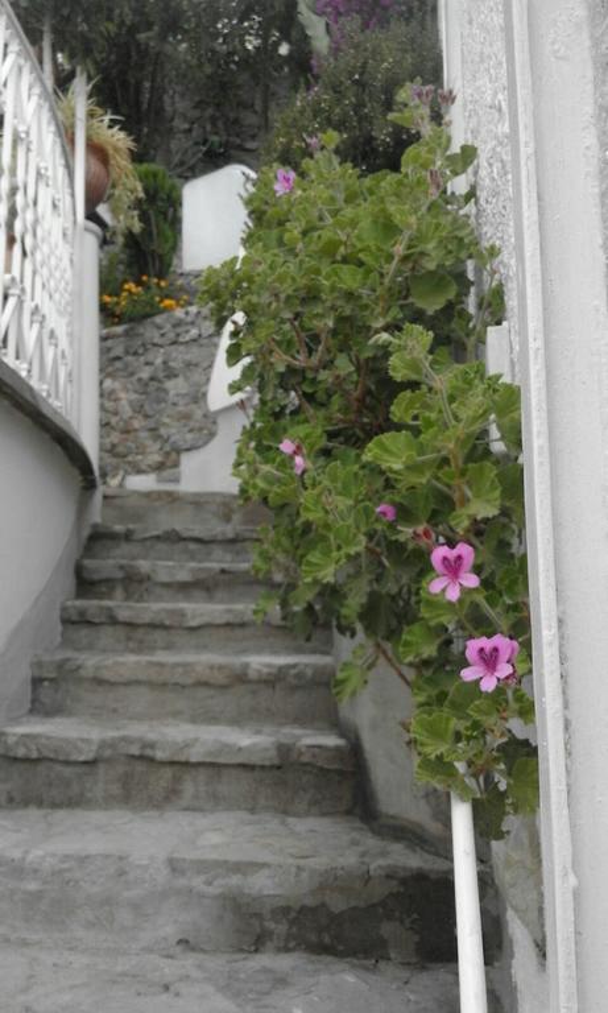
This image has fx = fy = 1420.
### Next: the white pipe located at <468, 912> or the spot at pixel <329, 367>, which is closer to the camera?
That's the white pipe located at <468, 912>.

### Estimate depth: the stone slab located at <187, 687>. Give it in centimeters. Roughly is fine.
Maybe 416 cm.

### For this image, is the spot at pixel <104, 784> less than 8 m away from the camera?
Yes

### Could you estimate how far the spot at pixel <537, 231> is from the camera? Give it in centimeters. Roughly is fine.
Roughly 221 cm from the viewpoint.

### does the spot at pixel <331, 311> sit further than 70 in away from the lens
Yes

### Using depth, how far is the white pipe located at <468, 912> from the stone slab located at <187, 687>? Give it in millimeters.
About 1755 mm, straight-line.

